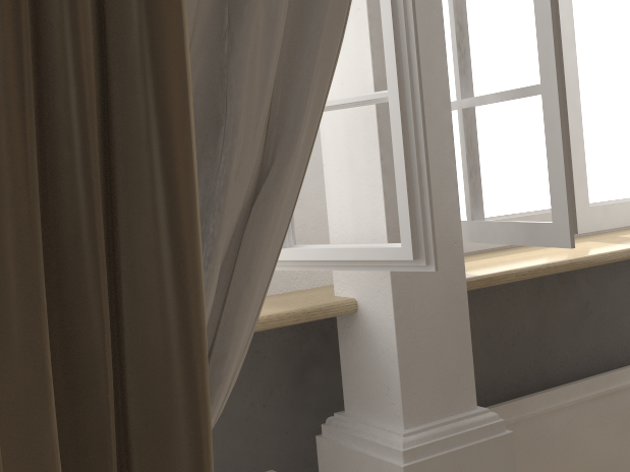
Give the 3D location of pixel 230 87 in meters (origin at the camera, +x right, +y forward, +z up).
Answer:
(-0.11, 1.19, 0.20)

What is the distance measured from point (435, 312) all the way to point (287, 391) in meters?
0.44

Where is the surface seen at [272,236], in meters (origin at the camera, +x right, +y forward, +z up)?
(-0.06, 1.23, 0.00)

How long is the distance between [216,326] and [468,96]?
109cm

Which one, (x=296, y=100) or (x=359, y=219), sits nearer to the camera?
(x=296, y=100)

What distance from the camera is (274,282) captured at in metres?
2.08

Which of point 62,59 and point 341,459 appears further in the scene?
point 341,459

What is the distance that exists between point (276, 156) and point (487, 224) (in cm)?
91

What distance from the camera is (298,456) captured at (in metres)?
2.13

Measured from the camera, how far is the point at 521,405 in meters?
2.38

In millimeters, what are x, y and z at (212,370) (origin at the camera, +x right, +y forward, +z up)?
(-135, 1187, -176)

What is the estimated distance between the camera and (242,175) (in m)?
1.21

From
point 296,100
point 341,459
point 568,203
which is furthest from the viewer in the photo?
point 341,459

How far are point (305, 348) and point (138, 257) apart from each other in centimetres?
113

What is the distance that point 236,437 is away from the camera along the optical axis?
80.1 inches

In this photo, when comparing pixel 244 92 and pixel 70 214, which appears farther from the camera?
pixel 244 92

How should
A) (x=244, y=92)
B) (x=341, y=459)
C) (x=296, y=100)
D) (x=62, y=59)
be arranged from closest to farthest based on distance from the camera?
(x=62, y=59)
(x=244, y=92)
(x=296, y=100)
(x=341, y=459)

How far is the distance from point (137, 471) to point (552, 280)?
1775 mm

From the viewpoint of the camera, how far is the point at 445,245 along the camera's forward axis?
1.89 metres

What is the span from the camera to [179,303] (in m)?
1.03

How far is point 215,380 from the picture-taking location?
46.4 inches

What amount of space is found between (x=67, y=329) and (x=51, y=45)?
33 cm

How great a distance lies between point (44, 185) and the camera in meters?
1.04
